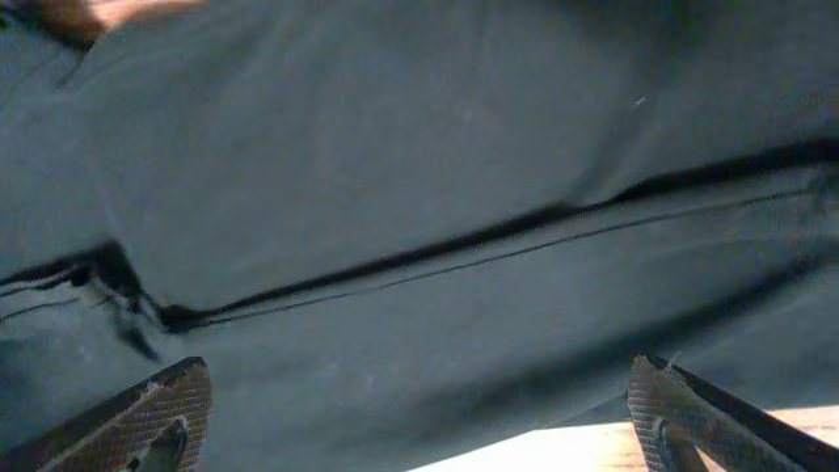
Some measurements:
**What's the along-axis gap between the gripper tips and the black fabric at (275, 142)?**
It's 14.8 centimeters.

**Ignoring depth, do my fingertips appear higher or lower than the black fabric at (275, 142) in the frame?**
The fingertips are lower in the frame.

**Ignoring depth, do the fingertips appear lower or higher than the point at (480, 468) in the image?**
The fingertips are higher in the image.

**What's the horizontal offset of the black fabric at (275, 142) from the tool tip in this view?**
I'd say 7.4 centimeters left.

